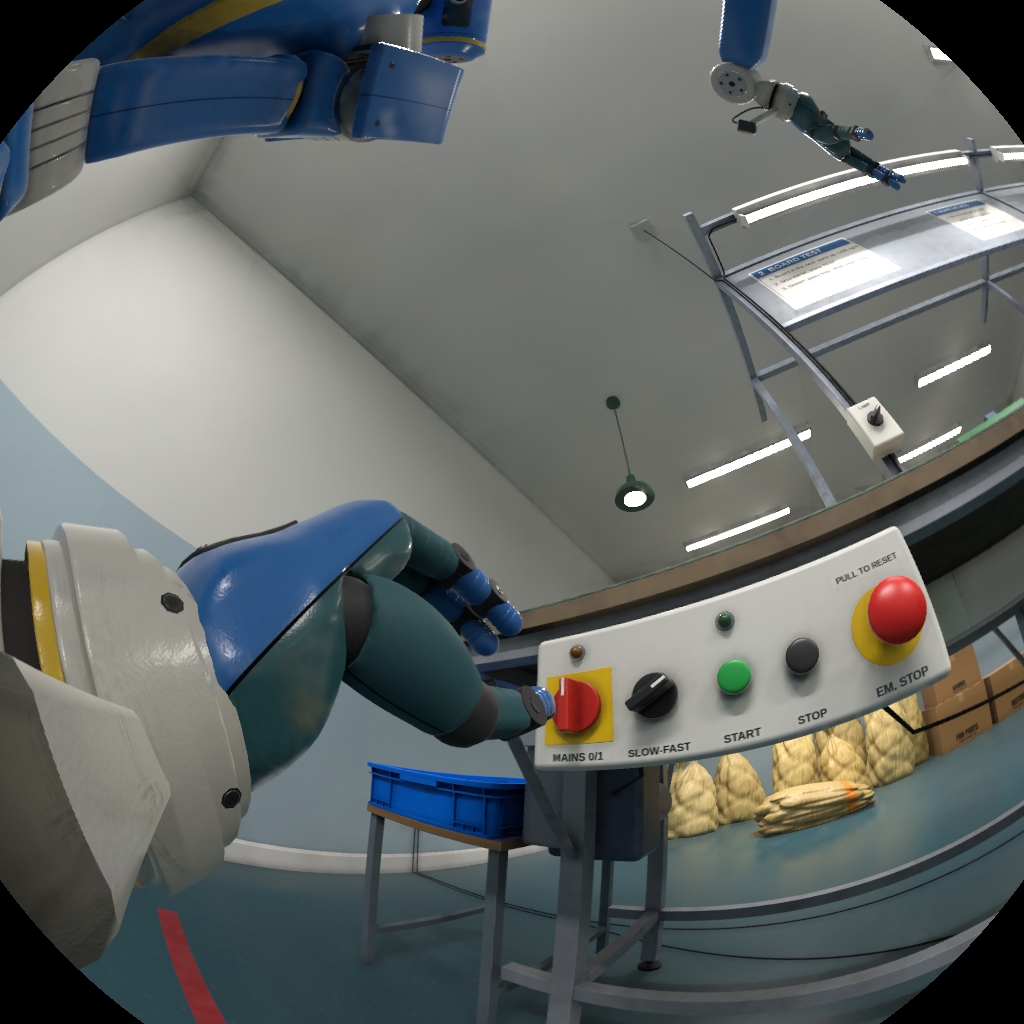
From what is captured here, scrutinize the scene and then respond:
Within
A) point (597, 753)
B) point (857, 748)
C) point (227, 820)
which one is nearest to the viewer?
point (227, 820)

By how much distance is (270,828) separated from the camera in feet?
2.766

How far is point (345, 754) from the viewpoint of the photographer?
1254mm

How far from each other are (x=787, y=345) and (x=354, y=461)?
1939 mm

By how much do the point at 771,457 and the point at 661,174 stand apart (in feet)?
7.928

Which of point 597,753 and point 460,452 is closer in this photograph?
point 597,753

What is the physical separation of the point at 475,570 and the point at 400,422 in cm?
233.9

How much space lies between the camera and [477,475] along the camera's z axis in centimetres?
283.9

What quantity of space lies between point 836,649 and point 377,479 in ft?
6.843

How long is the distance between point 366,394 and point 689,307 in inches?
80.53

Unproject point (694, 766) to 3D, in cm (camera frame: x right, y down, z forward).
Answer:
(139.2, 194.1, 221.1)

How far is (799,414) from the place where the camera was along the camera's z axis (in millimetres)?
2354

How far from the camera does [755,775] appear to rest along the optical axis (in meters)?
2.075

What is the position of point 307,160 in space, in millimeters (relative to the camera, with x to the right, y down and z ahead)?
(-1124, -1932, 1224)

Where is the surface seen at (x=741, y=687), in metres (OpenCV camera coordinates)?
(0.136, 0.104, 0.181)

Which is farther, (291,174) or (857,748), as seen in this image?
(857,748)

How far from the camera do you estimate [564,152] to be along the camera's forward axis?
127.8 cm

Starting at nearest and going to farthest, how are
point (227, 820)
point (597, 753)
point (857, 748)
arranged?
point (227, 820) < point (597, 753) < point (857, 748)

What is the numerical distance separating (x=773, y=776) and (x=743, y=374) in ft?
9.840

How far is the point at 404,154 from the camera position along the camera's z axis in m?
1.285

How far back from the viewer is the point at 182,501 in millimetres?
1074

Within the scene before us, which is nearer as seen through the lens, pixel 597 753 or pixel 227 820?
pixel 227 820

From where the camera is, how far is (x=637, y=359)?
2.227 m
